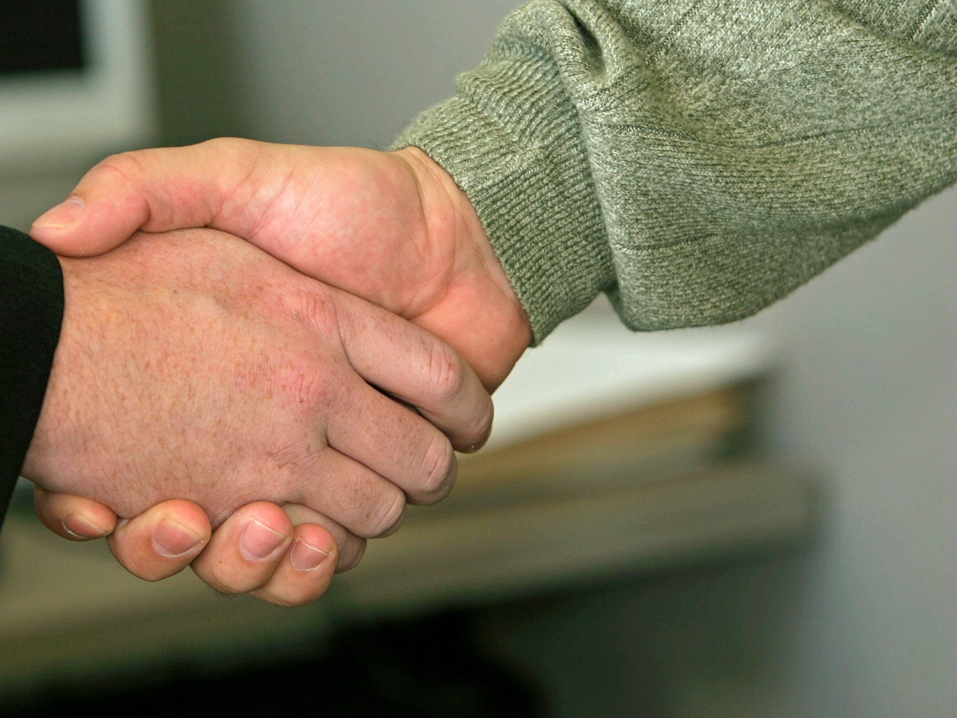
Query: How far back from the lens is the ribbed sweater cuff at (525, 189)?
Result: The camera sees the ribbed sweater cuff at (525, 189) at a depth of 0.422 meters.
